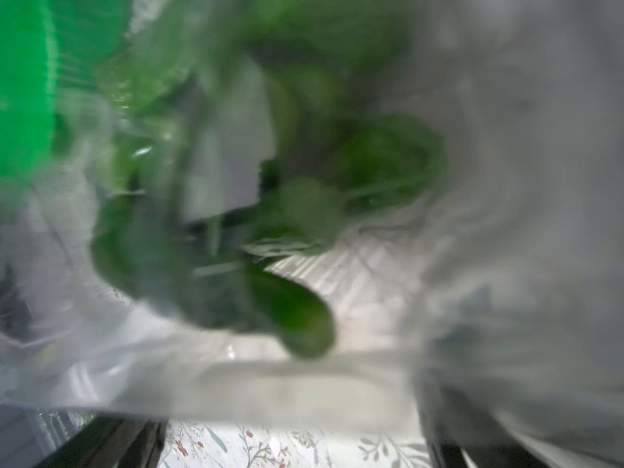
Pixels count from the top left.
How far off is the spot at pixel <600, 274> from whoever took this picture, in millimeters? No need to be exact. Answer in a sentence.
Answer: I'd estimate 71mm.
From this vantage point, how far off is the spot at pixel <409, 295>, in millimeters? No need to be exact. Tell me briefly.
Answer: About 97mm.
What's the depth to the spot at pixel <468, 95>, in millimeters? No need to be exact. Tell me briefly.
Answer: Close to 72mm.
Which one is more distant from the lens: the spot at pixel <377, 318> or the spot at pixel <474, 132>? Answer in a sentence.
Answer: It would be the spot at pixel <377, 318>.
Please give distance of the spot at pixel <409, 295> from the spot at pixel <243, 431>. (in millimeters) No need to be exact. Tell me briefly.
Answer: Somewhere around 163mm.
Give me the range from the camera to the spot at pixel <243, 431>. (in millimeters) No need to be exact. Tell me briefly.
Answer: Close to 184mm.
